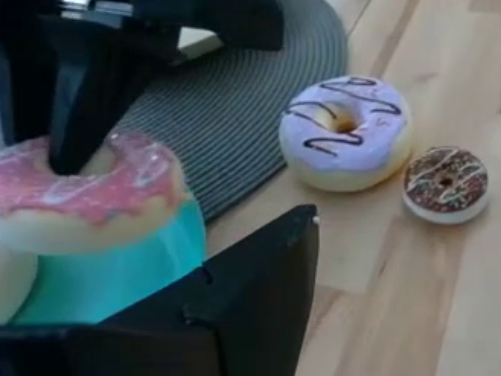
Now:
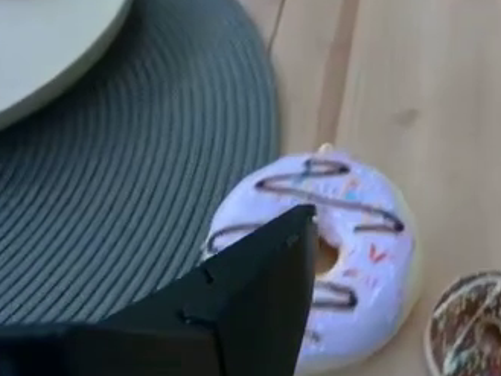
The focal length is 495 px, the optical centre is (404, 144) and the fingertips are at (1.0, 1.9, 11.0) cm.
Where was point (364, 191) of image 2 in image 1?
[382, 94]
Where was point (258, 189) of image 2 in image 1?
[320, 87]
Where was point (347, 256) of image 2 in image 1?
[363, 122]
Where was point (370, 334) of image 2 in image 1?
[368, 159]
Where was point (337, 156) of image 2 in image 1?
[371, 78]
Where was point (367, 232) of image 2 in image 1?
[378, 112]
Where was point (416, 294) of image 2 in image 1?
[404, 154]
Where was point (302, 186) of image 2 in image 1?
[345, 88]
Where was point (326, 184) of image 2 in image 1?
[360, 89]
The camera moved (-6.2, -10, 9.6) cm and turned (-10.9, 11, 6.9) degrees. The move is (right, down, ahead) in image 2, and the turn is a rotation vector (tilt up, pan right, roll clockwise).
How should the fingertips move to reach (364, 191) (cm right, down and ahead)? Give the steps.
Same point in image 1: (382, 94)
Lens distortion: small
Corrected for the turn = (382, 94) rotated by (10.9, -11, -6.9) degrees = (270, 2)
Parallax in y = 2 − 191 = -189 px
Pixels from centre = 2 − 144 = -142 px
Depth = (focal length × move down − pixels from centre × move ahead) / parallax = (495 × (-10) − (-142) × 9.6) / (-189) = (-4950 − (-1363.2)) / (-189) = -3586.8 / (-189) = 19.0 cm
Right of the camera = (x − centre x) × depth / focal length = (364 − 404) × 19.0 / 495 = -1.5 cm
Down from the camera = (y − centre y) × depth / focal length = (191 − 144) × 19.0 / 495 = 1.8 cm
Offset = (right, down, depth) − fingertips = (-1.5, 1.8, 19.0) − (1.0, 1.9, 11.0) = (-2.5, -0.1, 8.0) cm
Between the fingers? no
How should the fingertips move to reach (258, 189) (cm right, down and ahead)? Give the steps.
Same point in image 1: (320, 87)
Lens distortion: small
Corrected for the turn = (320, 87) rotated by (10.9, -11, -6.9) degrees = (199, 0)
Parallax in y = 0 − 189 = -189 px
Pixels from centre = 0 − 144 = -144 px
Depth = (focal length × move down − pixels from centre × move ahead) / parallax = (495 × (-10) − (-144) × 9.6) / (-189) = (-4950 − (-1382.4)) / (-189) = -3567.6 / (-189) = 18.9 cm
Right of the camera = (x − centre x) × depth / focal length = (258 − 404) × 18.9 / 495 = -5.6 cm
Down from the camera = (y − centre y) × depth / focal length = (189 − 144) × 18.9 / 495 = 1.7 cm
Offset = (right, down, depth) − fingertips = (-5.6, 1.7, 18.9) − (1.0, 1.9, 11.0) = (-6.6, -0.2, 7.9) cm
Between the fingers? no
